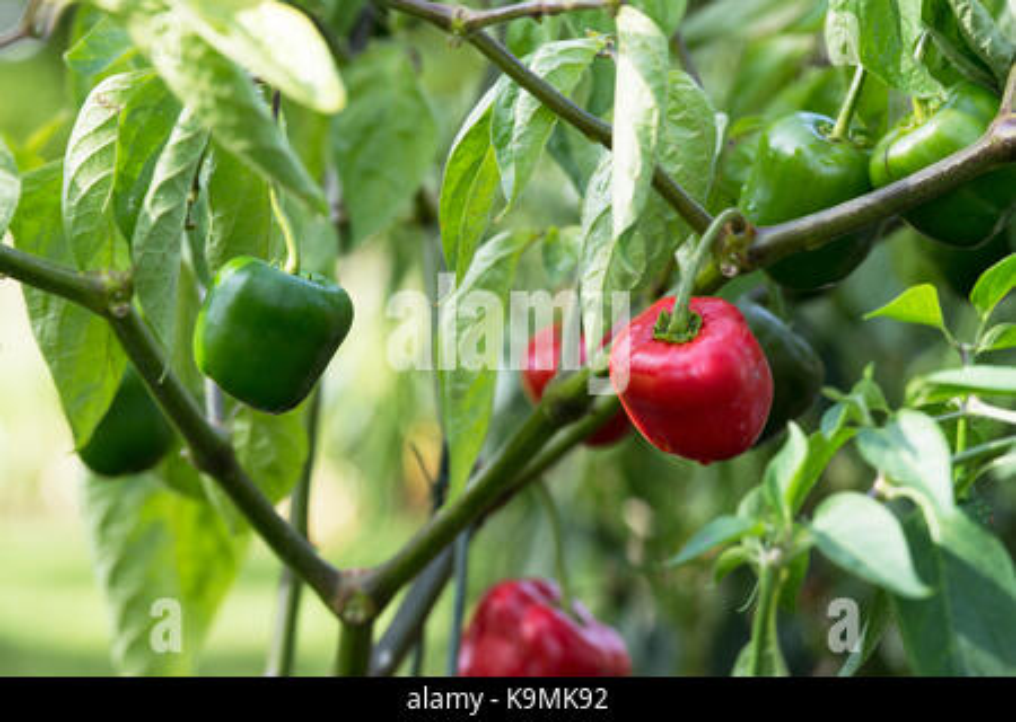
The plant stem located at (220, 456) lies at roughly 53.7 centimeters from the camera.
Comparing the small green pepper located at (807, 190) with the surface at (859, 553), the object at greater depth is the small green pepper located at (807, 190).
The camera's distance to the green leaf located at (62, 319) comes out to 51.0 centimeters.
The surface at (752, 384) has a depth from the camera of 47.2 centimeters.
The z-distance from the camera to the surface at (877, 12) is 46.8 centimeters.
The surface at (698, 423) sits 46.9 centimeters from the camera.
